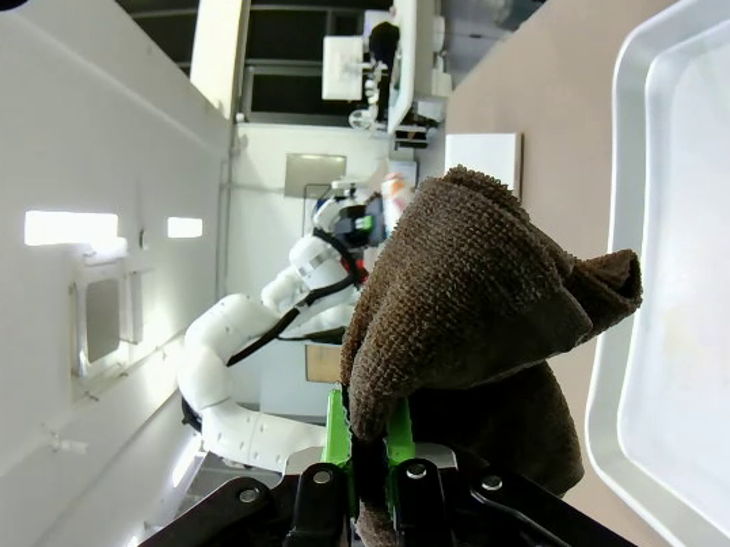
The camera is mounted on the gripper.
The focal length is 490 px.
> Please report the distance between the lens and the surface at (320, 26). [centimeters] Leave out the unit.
508.0
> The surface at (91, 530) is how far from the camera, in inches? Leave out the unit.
96.8
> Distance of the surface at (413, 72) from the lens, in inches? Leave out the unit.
67.3
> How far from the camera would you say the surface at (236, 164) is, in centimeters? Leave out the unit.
522.3
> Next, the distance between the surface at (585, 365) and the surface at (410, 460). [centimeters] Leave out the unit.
40.6
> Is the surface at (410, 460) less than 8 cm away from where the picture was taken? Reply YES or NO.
NO
